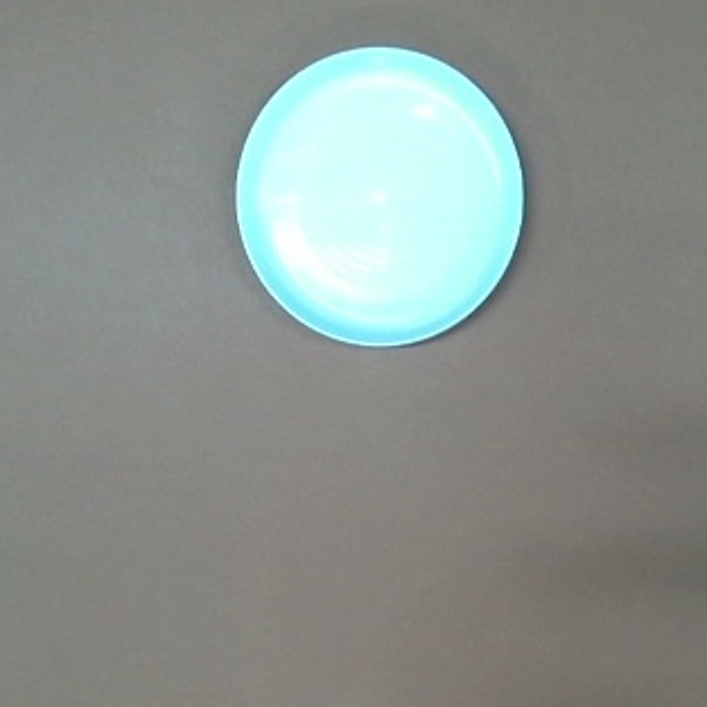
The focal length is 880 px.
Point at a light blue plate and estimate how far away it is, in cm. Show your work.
Position in the image: (378, 188)
Opposite edges: (380, 48), (380, 344)
Span in pixels = 344 - 48 = 296 px
True span ~ 18.5 cm
Distance = focal length * true span / span in pixels = 880 * 18.5 / 296 = 55.0 cm
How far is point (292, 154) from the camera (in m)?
0.57
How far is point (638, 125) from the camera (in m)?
0.56
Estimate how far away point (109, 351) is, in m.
0.61
